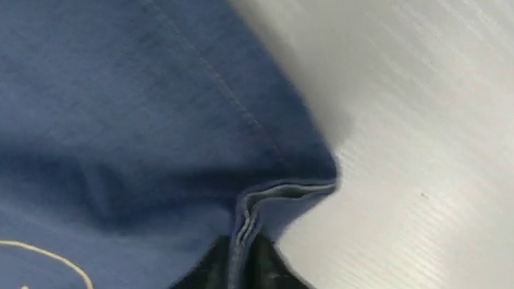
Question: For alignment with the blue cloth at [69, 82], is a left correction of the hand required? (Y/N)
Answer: Y.

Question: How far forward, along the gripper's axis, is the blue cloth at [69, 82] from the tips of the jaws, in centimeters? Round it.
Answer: 4 cm along the approach axis.

